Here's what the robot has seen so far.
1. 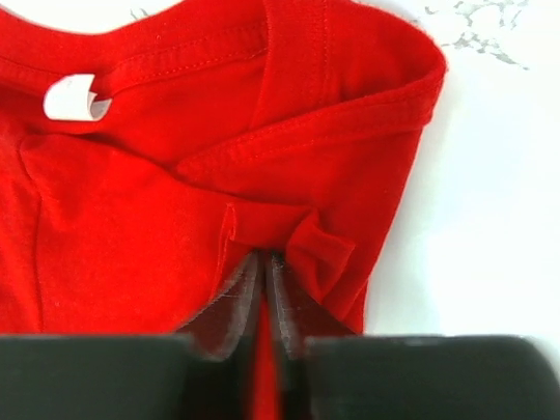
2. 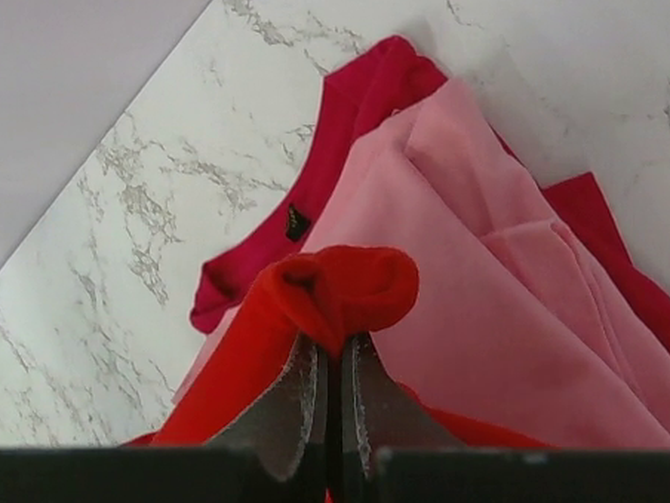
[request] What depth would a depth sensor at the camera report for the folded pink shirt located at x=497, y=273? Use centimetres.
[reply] 22.7 cm
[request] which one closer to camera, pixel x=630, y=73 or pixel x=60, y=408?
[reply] Pixel x=630, y=73
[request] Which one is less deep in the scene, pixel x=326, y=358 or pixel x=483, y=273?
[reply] Pixel x=326, y=358
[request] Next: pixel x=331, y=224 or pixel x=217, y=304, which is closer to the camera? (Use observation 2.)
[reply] Pixel x=331, y=224
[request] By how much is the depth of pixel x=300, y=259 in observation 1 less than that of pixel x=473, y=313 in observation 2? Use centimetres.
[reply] 8.4 cm
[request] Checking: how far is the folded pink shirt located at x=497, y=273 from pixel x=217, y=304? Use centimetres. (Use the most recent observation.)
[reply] 19.5 cm
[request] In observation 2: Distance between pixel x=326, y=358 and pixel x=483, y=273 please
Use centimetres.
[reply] 12.7 cm
